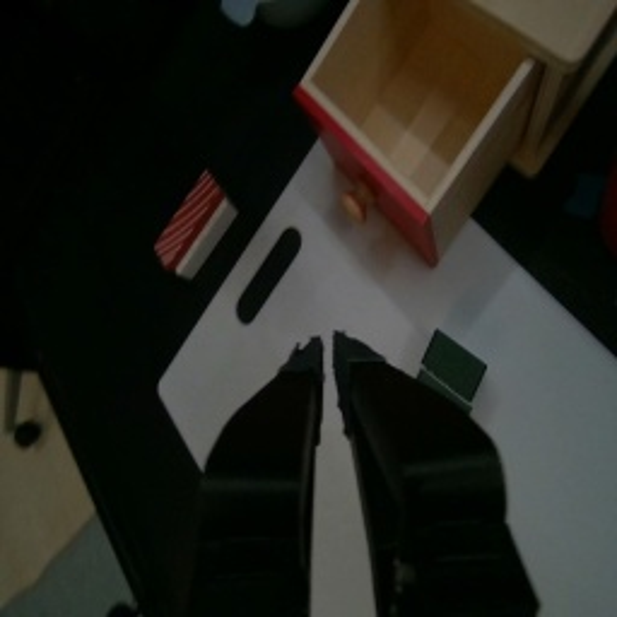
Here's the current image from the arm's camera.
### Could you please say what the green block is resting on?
The green block is resting on the white board.

### Quick one: the spot at pixel (548, 466) or the board seen at (230, 365), which is farther out from the camera? Answer in a sentence.
Between the board seen at (230, 365) and the spot at pixel (548, 466), the one lying at greater depth is the board seen at (230, 365).

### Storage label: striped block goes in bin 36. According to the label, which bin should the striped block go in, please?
The striped block should go in bin 36.

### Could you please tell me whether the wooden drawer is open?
Yes, the wooden drawer is open.

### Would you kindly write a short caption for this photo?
A robot gripper reaches over a white board on a dark table, near a small wooden drawer and a few blocks.

